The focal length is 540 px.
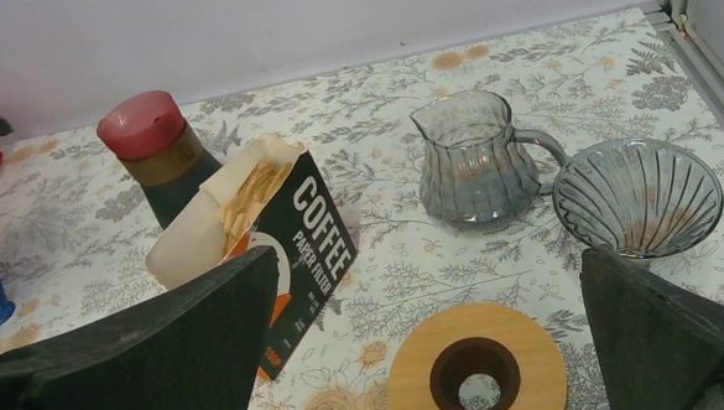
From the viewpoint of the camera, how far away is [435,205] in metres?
0.474

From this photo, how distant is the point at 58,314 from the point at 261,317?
1.644ft

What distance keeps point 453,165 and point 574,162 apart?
9.8cm

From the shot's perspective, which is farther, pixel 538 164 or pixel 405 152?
pixel 405 152

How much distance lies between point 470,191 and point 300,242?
0.144m

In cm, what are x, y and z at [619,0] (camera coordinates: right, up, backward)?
(33.6, 26.8, -65.6)

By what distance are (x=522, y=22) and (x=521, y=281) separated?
41.4cm

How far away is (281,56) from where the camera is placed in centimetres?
74.3

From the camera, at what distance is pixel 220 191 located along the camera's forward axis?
0.415 meters

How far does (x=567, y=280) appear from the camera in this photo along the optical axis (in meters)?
0.409

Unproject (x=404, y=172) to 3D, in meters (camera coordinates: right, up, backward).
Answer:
(0.044, 0.033, -0.549)

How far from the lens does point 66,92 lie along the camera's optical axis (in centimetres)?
80.1

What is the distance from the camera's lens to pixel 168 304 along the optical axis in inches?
4.16

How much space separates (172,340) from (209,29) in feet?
2.266

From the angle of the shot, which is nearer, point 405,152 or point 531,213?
point 531,213

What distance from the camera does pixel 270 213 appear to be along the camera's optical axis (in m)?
0.383

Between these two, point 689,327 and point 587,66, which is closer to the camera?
point 689,327

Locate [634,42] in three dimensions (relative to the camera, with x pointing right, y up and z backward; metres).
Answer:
(0.318, 0.190, -0.586)

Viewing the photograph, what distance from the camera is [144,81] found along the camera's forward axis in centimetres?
78.1

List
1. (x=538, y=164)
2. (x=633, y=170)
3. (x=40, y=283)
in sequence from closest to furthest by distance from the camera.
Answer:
(x=633, y=170), (x=538, y=164), (x=40, y=283)

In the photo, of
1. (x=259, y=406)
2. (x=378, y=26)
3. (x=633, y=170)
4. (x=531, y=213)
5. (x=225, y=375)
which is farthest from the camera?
(x=378, y=26)

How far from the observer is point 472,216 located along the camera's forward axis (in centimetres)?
45.1

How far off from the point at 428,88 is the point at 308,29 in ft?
0.617
